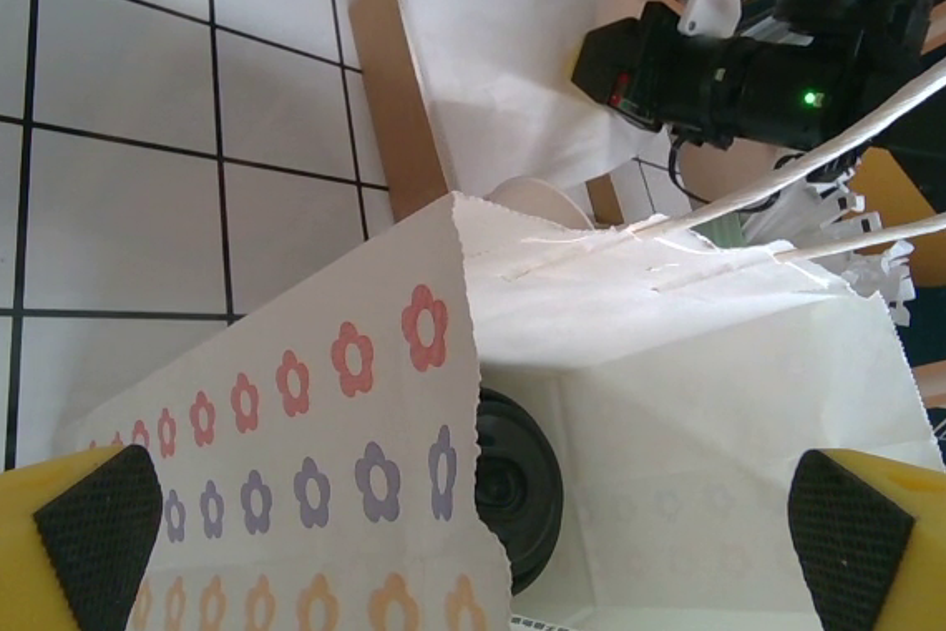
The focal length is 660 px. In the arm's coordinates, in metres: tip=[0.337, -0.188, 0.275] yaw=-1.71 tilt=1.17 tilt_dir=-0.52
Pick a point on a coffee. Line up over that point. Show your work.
Coffee: at (521, 494)
Going straight down, the gripper lands at: (438, 487)
Error right in the picture ≈ 0.151 m
Error up in the picture ≈ 0.038 m
Picture right, in the arm's axes = (cos(yaw), sin(yaw)) = (cos(-1.71), sin(-1.71)) = (-0.139, -0.990)
Picture up, in the arm's axes = (-sin(yaw), cos(yaw)) = (0.990, -0.139)
Move = error right × picture right + error up × picture up = 0.151 × (-0.139, -0.990) + 0.038 × (0.990, -0.139) = (0.017, -0.155) m
Goal = tip + move = (0.337, -0.188) + (0.017, -0.155) = (0.354, -0.343) m
Distance to move = √(0.017² + (-0.155)²) = 0.156 m
Lined up before moving (within 0.02 m)? 0.156 ≥ 0.02, so no
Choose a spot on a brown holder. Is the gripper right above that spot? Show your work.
Brown holder: at (389, 87)
Going straight down, the gripper lands at: (438, 487)
Error right in the picture ≈ 0.122 m (as if seen from straight overhead; perspective puts the point's pixel left of the landing spot)
Error up in the picture ≈ 0.332 m
Picture right, in the arm's axes = (cos(yaw), sin(yaw)) = (cos(-1.71), sin(-1.71)) = (-0.139, -0.990)
Picture up, in the arm's axes = (-sin(yaw), cos(yaw)) = (0.990, -0.139)
Move = error right × picture right + error up × picture up = 0.122 × (-0.139, -0.990) + 0.332 × (0.990, -0.139) = (0.312, -0.167) m
Goal = tip + move = (0.337, -0.188) + (0.312, -0.167) = (0.649, -0.355) m
Distance to move = √(0.312² + (-0.167)²) = 0.354 m
Lined up (within 0.02 m)? 0.354 ≥ 0.02, so no
